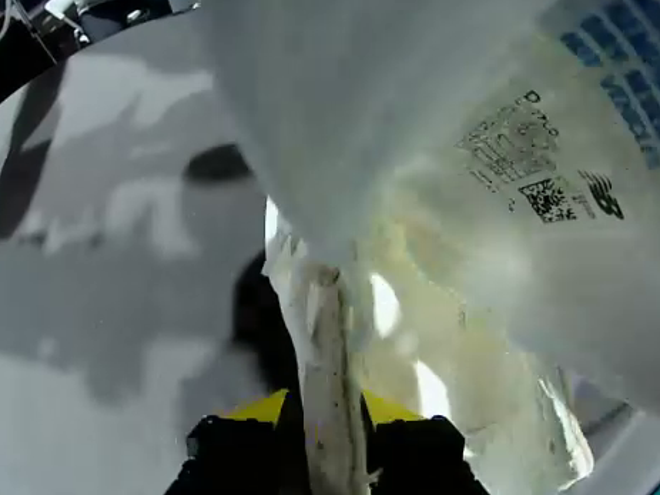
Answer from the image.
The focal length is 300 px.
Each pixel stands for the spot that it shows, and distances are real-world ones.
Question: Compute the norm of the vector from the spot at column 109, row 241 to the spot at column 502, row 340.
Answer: I get 25.5 cm.

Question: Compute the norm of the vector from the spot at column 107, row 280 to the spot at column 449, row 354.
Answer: I get 21.0 cm.

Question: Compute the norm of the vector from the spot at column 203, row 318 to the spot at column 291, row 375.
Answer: I get 5.7 cm.

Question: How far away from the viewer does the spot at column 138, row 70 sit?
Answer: That's 21.0 cm.

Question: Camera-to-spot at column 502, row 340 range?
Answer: Depth: 15.0 cm.

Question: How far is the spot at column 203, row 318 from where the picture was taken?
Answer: Approximately 15.0 cm.

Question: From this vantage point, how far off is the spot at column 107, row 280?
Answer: Looks like 15.3 cm.

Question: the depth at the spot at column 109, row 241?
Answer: Somewhere near 16.1 cm.

